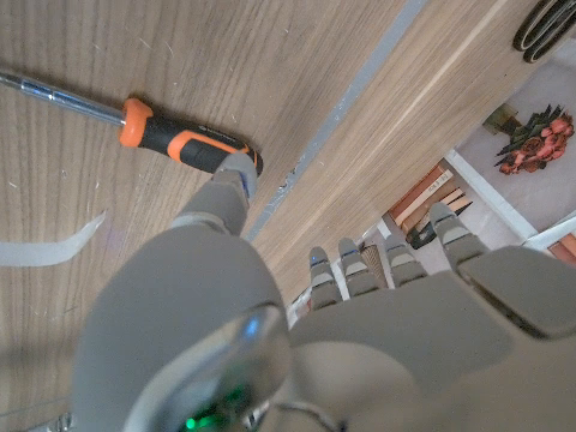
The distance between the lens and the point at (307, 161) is 13.1 inches.
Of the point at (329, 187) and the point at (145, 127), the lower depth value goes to the point at (145, 127).
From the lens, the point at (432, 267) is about 17.2 inches away.
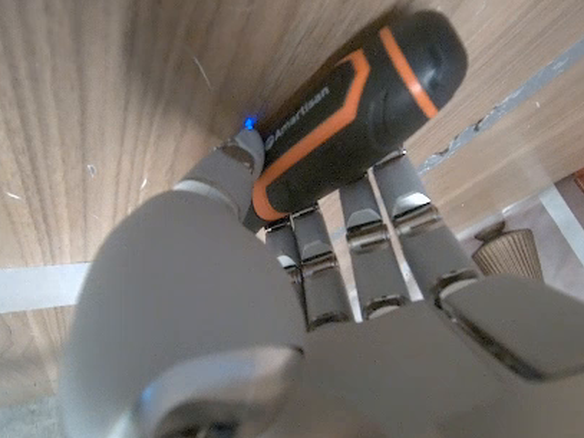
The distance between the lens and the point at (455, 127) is 4.8 inches.
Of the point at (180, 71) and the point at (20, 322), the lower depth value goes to the point at (180, 71).
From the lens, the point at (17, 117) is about 2.6 inches away.
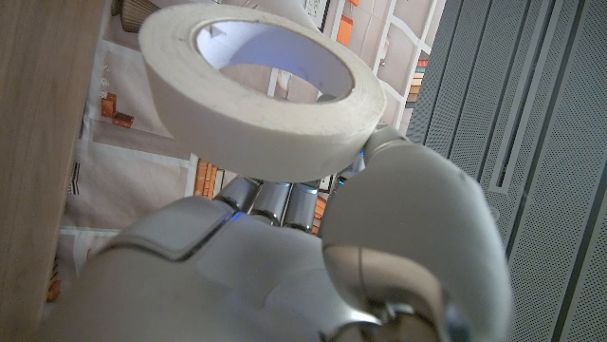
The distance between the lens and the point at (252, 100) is 2.9 inches.
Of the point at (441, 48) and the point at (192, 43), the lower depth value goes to the point at (192, 43).
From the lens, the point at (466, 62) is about 52.3 inches away.
